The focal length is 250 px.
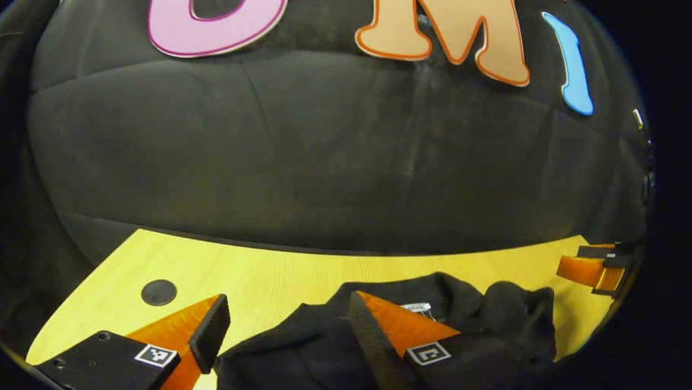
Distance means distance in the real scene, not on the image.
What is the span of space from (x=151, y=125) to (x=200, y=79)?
126 mm

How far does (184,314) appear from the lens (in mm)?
90

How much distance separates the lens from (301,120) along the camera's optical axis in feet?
1.053

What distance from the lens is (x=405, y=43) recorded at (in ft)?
0.911

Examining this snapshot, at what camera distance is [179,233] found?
1.225 feet

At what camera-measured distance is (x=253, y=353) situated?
0.607 ft

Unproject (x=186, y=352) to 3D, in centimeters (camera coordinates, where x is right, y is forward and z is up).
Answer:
(-5.7, 6.1, -7.4)

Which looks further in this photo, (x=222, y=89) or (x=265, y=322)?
(x=222, y=89)

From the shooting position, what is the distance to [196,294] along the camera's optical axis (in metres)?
0.238

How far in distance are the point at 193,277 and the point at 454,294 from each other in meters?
0.355

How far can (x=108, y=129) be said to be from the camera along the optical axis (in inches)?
10.53

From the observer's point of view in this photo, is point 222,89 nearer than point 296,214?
Yes

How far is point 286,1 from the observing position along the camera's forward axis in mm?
234

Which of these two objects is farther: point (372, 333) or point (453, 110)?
point (453, 110)

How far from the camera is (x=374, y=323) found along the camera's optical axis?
0.354ft

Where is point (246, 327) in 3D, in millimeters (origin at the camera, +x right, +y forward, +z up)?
(-99, 214, -170)

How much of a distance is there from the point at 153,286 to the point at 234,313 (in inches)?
4.66

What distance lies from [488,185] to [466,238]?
0.418ft

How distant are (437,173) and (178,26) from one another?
1.666 ft

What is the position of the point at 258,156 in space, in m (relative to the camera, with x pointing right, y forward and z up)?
(-0.128, 0.336, 0.066)

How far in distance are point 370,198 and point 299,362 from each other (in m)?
0.283
